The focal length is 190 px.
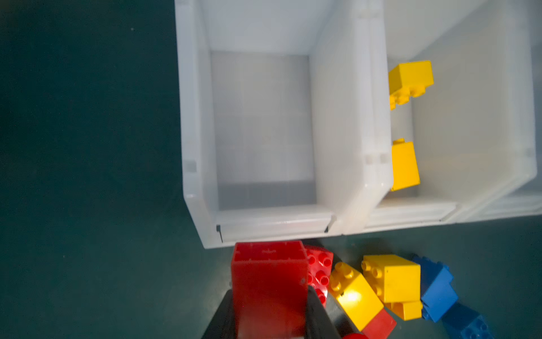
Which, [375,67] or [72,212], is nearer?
[375,67]

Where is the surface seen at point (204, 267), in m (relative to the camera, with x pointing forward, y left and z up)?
(0.183, 0.061, -0.077)

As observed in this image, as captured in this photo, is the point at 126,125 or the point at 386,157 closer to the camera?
the point at 386,157

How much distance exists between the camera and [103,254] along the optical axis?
0.558ft

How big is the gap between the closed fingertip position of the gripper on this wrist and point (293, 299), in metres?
0.021

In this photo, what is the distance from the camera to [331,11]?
0.147 metres

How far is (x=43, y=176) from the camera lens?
0.538 feet

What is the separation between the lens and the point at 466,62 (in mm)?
162

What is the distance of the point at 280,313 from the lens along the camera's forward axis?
78 mm

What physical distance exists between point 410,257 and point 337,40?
0.225 m

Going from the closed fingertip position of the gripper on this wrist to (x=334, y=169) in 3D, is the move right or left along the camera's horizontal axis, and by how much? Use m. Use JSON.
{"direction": "right", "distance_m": 0.057}

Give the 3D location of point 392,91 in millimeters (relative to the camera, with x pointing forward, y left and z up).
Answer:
(167, -110, 74)

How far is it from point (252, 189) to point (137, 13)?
188mm

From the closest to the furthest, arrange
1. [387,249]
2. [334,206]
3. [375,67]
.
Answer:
1. [375,67]
2. [334,206]
3. [387,249]

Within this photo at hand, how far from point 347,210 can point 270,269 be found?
0.093 meters

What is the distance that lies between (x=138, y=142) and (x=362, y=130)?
0.620 ft

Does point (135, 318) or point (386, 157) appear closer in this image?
point (386, 157)

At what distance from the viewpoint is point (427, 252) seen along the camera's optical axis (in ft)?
0.724

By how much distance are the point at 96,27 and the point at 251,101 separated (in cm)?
15.0

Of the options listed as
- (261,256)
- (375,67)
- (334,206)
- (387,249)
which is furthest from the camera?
(387,249)

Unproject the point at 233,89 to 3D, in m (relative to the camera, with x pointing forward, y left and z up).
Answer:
(0.186, 0.033, 0.084)

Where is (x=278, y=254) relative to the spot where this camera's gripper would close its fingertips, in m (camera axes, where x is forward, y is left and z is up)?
(-0.017, -0.005, 0.023)

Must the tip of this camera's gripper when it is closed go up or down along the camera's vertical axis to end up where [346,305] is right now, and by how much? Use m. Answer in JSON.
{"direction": "down", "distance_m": 0.054}

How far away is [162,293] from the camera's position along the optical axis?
0.581 ft

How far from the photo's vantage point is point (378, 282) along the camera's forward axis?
0.184 metres

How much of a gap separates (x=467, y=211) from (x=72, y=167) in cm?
35.3

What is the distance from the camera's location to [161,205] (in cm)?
17.8
